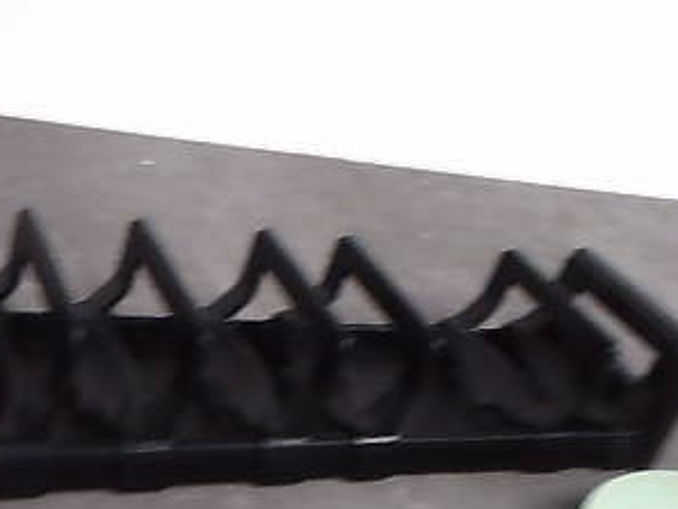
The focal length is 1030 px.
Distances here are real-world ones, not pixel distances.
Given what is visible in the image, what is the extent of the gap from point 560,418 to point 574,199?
0.468 metres

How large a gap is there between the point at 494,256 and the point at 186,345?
16.27 inches

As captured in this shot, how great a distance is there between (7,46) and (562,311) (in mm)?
427

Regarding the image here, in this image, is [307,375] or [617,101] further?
[617,101]

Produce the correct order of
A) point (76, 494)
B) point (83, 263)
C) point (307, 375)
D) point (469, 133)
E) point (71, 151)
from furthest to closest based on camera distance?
point (469, 133) > point (71, 151) > point (83, 263) > point (307, 375) > point (76, 494)

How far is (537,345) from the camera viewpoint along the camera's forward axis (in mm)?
608

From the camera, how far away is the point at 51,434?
41.1 cm

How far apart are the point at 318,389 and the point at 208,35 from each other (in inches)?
16.25

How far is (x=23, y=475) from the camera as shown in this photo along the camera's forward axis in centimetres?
39.9

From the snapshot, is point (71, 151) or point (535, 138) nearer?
point (71, 151)

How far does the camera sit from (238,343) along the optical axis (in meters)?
0.506

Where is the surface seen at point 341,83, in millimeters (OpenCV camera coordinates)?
(1, -138, 863)

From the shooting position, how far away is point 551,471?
54.8cm

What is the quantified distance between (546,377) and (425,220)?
0.831 ft

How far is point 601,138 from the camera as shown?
1009mm

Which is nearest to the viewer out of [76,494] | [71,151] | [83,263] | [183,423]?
[76,494]

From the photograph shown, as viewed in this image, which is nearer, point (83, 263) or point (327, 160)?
point (83, 263)

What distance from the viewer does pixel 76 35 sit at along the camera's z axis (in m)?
0.749

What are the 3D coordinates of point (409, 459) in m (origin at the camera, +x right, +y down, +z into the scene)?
(0.035, 0.100, 0.498)

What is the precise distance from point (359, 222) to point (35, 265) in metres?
0.375

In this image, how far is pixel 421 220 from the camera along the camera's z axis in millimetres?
816

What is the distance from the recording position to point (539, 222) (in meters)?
0.895

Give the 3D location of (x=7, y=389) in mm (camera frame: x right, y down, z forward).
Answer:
(-138, 56, 423)
